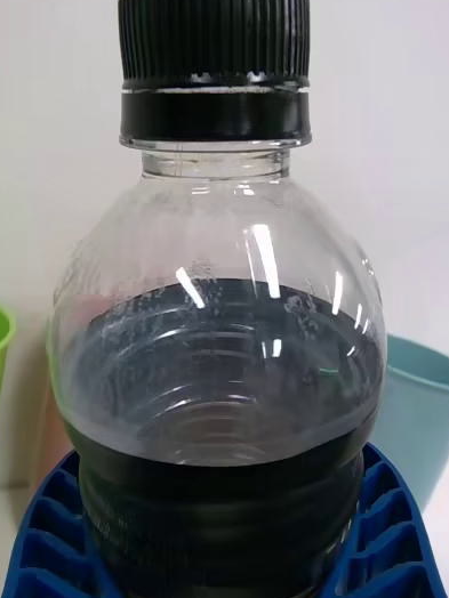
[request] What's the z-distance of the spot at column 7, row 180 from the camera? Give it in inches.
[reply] 15.0 inches
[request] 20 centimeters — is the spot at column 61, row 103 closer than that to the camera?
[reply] no
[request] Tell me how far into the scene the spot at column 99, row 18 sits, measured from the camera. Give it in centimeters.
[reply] 36.9 centimeters
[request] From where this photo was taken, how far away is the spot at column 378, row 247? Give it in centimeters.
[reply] 61.3 centimeters
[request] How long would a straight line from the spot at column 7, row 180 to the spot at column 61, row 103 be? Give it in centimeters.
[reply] 8.0 centimeters
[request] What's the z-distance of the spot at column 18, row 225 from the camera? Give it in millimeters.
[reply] 396 millimeters
